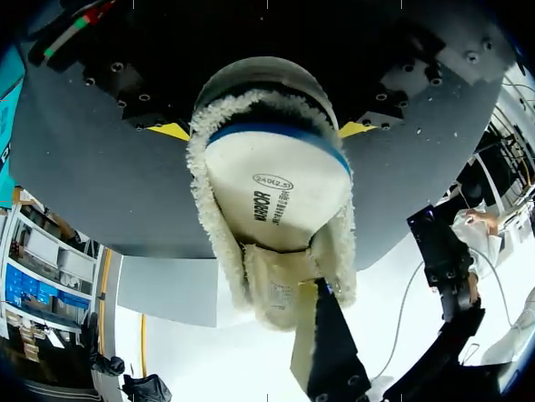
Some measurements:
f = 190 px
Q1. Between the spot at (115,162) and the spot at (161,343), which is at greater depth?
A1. spot at (161,343)

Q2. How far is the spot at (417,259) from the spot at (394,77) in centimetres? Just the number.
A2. 176.2

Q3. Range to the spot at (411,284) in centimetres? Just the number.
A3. 110.2

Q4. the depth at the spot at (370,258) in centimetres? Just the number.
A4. 44.9

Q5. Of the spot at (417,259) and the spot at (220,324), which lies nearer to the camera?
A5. spot at (220,324)

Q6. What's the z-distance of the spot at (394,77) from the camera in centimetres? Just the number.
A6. 4.5

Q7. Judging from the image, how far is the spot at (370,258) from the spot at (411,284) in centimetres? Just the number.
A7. 121.7

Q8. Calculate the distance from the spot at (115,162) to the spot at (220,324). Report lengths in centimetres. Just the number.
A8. 33.2

